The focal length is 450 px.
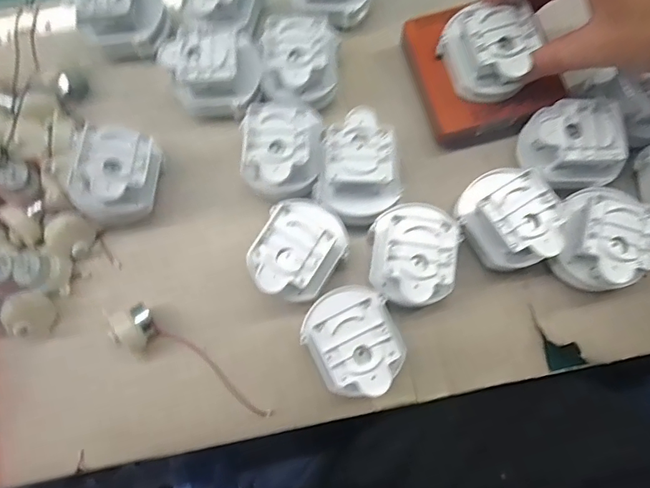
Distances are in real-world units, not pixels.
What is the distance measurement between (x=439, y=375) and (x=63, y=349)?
28.1 cm

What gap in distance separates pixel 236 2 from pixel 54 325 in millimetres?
281

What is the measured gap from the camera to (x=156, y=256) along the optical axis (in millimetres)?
355

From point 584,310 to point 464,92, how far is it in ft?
0.594

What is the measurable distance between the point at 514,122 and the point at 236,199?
22.3cm

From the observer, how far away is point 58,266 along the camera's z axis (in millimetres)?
332

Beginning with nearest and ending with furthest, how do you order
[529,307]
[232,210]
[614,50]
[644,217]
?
[614,50]
[644,217]
[529,307]
[232,210]

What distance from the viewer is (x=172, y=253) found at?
35.8cm

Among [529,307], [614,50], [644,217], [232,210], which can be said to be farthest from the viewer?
[232,210]

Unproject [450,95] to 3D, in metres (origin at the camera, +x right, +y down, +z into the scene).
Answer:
(0.094, -0.111, 0.339)

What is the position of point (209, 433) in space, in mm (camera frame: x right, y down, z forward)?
(-88, 143, 343)

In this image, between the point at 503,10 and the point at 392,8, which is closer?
the point at 503,10

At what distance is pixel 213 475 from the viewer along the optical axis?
1.623ft

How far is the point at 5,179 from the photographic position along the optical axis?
33.6 cm

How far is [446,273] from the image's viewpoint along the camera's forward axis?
0.293m

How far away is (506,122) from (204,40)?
23.3cm

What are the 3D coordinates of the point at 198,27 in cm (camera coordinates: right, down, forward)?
(-9.4, -15.9, 33.4)

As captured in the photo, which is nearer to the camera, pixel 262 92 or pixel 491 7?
pixel 491 7

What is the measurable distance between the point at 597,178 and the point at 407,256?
0.508 feet

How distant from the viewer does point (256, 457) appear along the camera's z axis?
456 mm

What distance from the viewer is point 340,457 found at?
14.86 inches

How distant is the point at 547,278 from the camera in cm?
33.4
